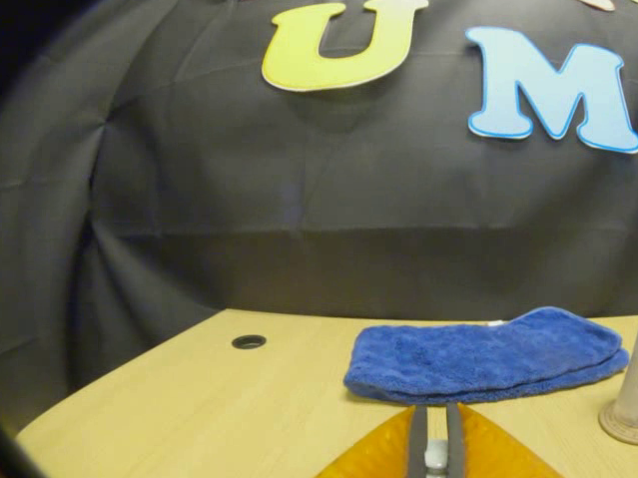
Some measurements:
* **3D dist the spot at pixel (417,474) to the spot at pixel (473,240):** 53.8 cm.
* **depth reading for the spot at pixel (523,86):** 48.6 cm.
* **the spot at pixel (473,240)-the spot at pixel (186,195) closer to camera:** The spot at pixel (473,240).
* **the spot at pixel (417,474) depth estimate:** 7.0 cm.
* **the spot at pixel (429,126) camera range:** 54.8 cm.
